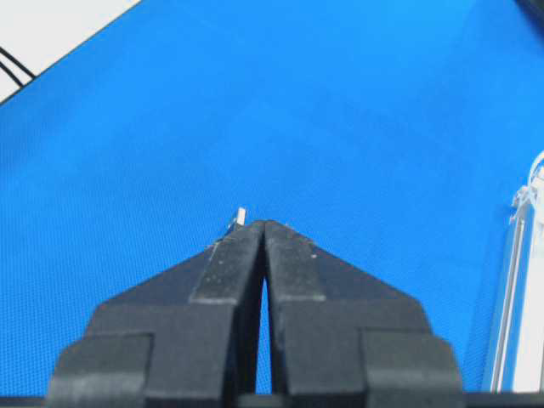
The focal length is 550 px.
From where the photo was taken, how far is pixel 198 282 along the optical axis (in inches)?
4.11

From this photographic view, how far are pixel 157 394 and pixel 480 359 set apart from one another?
21.4 cm

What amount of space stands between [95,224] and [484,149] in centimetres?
24.3

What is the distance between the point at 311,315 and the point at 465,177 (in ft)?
0.89

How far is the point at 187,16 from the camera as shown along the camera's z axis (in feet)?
1.28

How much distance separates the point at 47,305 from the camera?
0.766ft

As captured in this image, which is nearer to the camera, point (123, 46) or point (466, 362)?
point (466, 362)

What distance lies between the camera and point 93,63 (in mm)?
338

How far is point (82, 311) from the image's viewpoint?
0.768 ft

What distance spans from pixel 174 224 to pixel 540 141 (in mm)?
255

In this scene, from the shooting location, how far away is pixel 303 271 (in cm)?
11.0

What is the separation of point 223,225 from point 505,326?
5.69 inches

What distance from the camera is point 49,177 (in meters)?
0.28

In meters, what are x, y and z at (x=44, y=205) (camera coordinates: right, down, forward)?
(-0.107, -0.003, 0.265)

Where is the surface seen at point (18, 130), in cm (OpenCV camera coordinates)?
(-13.2, -4.3, 29.2)

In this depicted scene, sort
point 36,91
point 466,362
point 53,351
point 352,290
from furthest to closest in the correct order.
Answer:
point 36,91, point 466,362, point 53,351, point 352,290

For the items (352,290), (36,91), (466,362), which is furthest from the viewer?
(36,91)

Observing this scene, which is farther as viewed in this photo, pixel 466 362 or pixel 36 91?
pixel 36 91

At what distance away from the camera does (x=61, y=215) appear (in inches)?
10.37

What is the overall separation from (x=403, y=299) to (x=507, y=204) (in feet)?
0.85

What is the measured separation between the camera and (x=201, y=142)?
1.018 ft

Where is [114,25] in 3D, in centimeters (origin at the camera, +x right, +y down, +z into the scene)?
(-10.2, -12.3, 36.6)

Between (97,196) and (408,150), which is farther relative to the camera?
(408,150)
